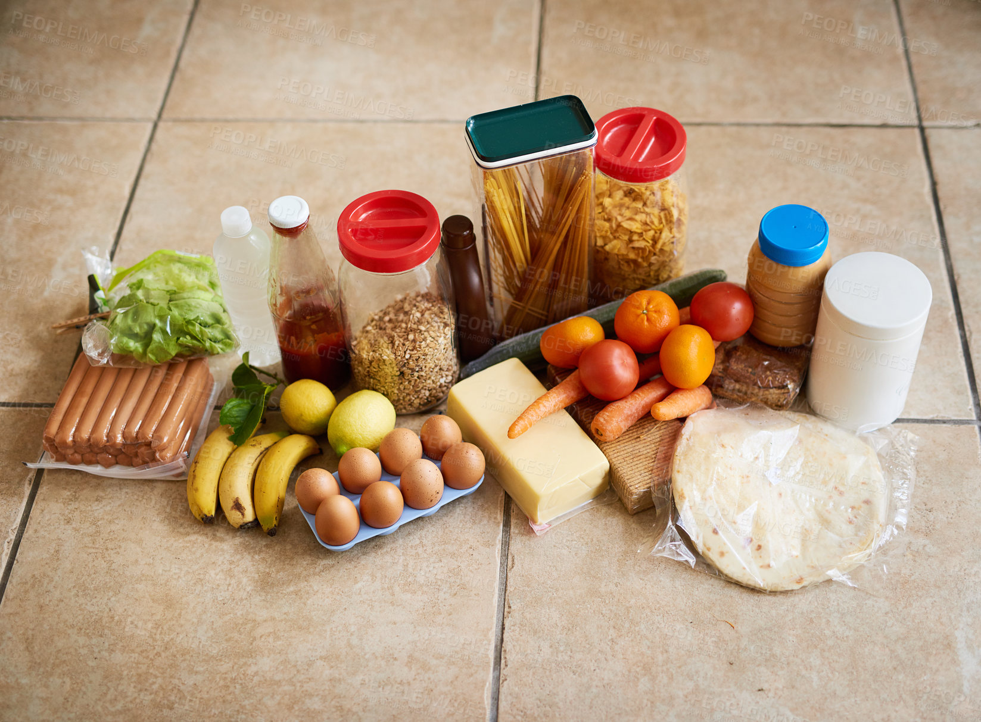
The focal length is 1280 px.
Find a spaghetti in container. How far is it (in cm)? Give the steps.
Position in the image: (535, 209)
Edges: (535, 103), (536, 327)
Size in the image = √((536 − 535)² + (327 − 103)²) = 224 px
Real size ≈ 22.9 cm
Distance = focal length × real size ÷ size in the image = 1280 × 22.9 ÷ 224 = 130.9 cm
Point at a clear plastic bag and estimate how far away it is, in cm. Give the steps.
Position in the image: (785, 499)
Edges: (656, 496), (908, 500)
Size in the image = √((908 − 656)² + (500 − 496)²) = 252 px
Real size ≈ 24.7 cm
Distance = focal length × real size ÷ size in the image = 1280 × 24.7 ÷ 252 = 125.5 cm
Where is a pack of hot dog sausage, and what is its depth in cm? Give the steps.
Position in the image: (131, 419)
Edges: (27, 464), (216, 397)
Size in the image = √((216 − 27)² + (464 − 397)²) = 201 px
Real size ≈ 20.4 cm
Distance = focal length × real size ÷ size in the image = 1280 × 20.4 ÷ 201 = 129.9 cm
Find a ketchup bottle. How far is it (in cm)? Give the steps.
Position in the image: (304, 299)
Edges: (285, 195), (332, 390)
Size in the image = √((332 − 285)² + (390 − 195)²) = 201 px
Real size ≈ 20.6 cm
Distance = focal length × real size ÷ size in the image = 1280 × 20.6 ÷ 201 = 131.2 cm
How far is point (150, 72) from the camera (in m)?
1.77
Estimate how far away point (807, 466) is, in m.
1.26
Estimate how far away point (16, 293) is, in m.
1.50
